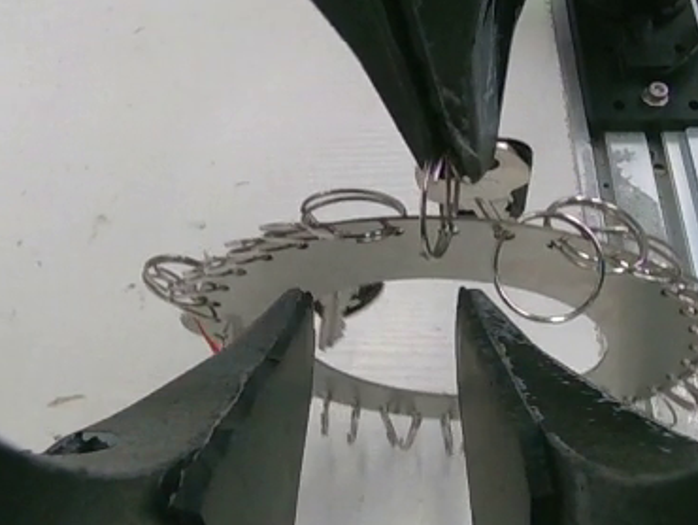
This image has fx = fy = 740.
What is the range offset of point (236, 85) behind point (99, 310)? approximately 57 millimetres
I want to know how far point (497, 150) is from the camera. approximately 155 millimetres
What is the distance between the camera and point (546, 55)? approximately 405 millimetres
What's the length of the vector from point (497, 150) to point (236, 85)? approximately 275 millimetres
please estimate depth for point (544, 136) approximately 379 millimetres
Calculate the distance from point (6, 386) to point (544, 136). approximately 281 millimetres
Point (6, 386) closer than 600 millimetres to the lens? True or false? true
does point (640, 85) sit further than 200 millimetres away from the lens
True or false? true
